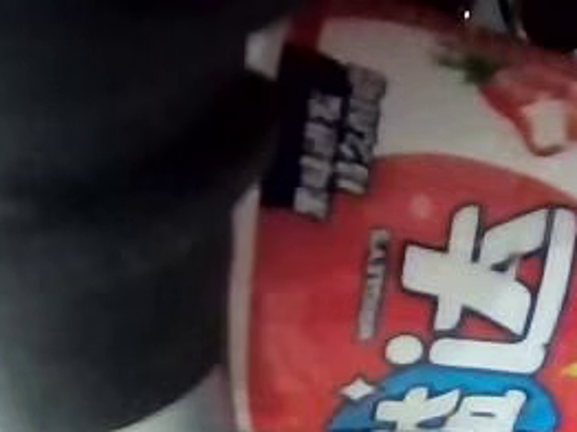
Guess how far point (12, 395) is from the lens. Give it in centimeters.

About 6.6 centimeters.

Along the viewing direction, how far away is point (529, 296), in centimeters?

About 8.3 centimeters.

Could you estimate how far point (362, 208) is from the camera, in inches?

Depth: 3.2 inches.

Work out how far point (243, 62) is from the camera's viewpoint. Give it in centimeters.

I'd estimate 6.2 centimeters.

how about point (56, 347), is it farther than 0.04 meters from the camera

yes

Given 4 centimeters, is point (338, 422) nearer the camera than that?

no

